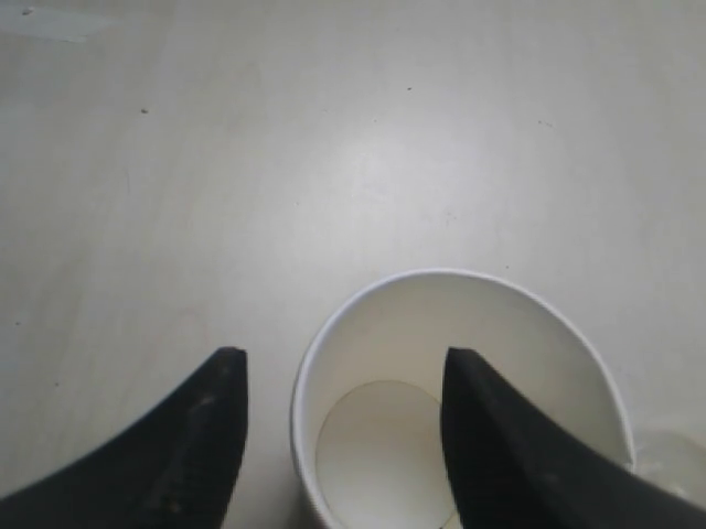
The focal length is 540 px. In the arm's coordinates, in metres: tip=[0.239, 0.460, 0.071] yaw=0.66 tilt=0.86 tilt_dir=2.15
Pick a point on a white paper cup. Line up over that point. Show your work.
White paper cup: pixel (381, 441)
Where the gripper would land: (321, 440)
Error right in the picture: about 0.021 m
Error up in the picture: about 0.000 m
Picture right, in the arm's axes = (cos(yaw), sin(yaw)) = (cos(0.66), sin(0.66)) = (0.790, 0.613)
Picture up, in the arm's axes = (-sin(yaw), cos(yaw)) = (-0.613, 0.790)
Move = error right * picture right + error up * picture up = 0.021 * (0.790, 0.613) + 0.000 * (-0.613, 0.790) = (0.017, 0.013) m
New position = tip + move = (0.239, 0.460) + (0.017, 0.013) = (0.256, 0.473) m
Length of the move = sqrt(0.017^2 + 0.013^2) = 0.021 m
Lined up already (within 0.02 m)? 0.021 >= 0.02, so no
